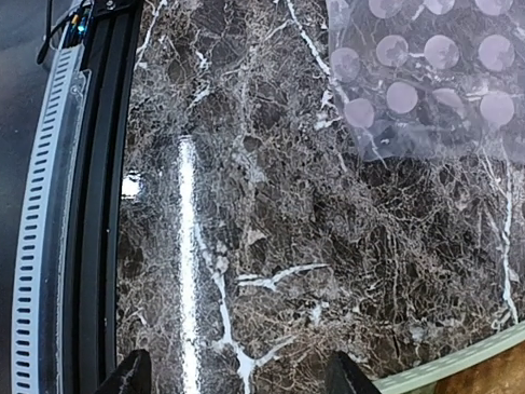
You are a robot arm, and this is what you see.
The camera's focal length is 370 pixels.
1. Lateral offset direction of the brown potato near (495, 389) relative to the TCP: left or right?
right
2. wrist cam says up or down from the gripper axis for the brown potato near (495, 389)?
down
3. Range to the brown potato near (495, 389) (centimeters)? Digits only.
17
